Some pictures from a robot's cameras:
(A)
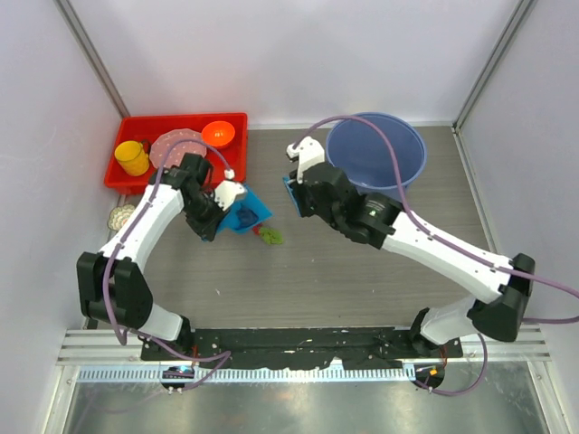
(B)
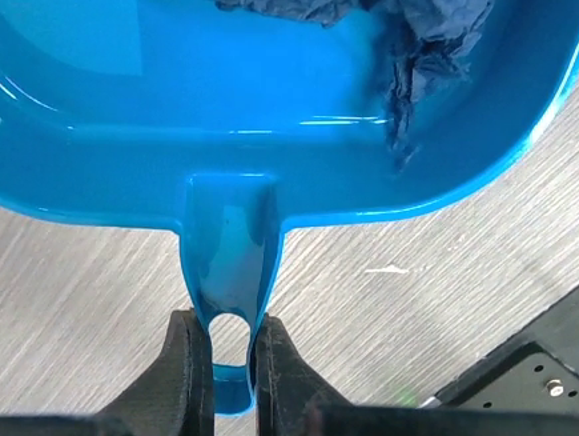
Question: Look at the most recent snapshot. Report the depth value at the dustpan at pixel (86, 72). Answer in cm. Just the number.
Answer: 10.5

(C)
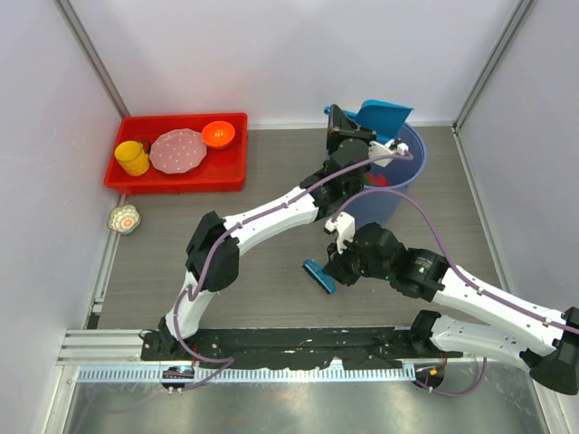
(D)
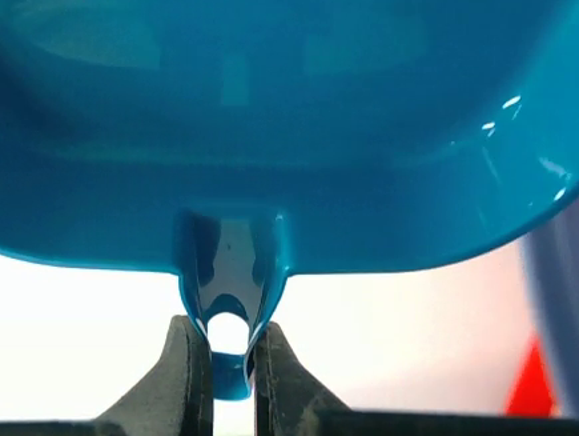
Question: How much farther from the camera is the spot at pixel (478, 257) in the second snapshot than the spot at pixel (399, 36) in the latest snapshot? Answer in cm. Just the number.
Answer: 20.1

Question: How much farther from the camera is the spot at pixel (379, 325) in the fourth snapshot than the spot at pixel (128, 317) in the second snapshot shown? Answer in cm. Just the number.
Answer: 38.5

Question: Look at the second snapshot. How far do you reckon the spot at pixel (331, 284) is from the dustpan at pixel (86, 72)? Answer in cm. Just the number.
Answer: 20.5

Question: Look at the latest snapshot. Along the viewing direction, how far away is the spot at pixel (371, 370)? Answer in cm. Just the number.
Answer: 72.8

